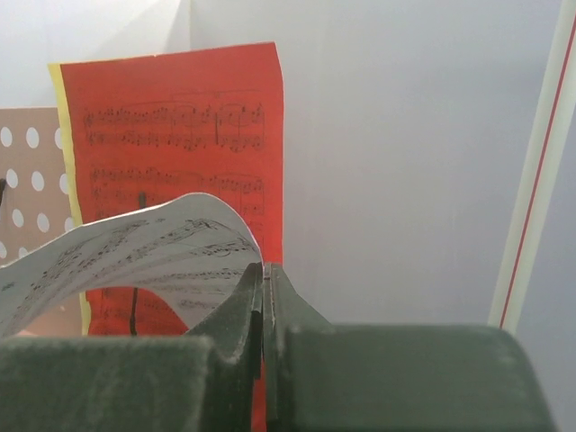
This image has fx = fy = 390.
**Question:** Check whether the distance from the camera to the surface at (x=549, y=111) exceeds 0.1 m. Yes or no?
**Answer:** yes

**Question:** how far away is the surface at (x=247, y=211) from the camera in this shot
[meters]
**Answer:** 0.280

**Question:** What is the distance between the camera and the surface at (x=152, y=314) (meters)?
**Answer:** 0.327

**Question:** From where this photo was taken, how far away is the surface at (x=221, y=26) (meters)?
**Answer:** 0.798

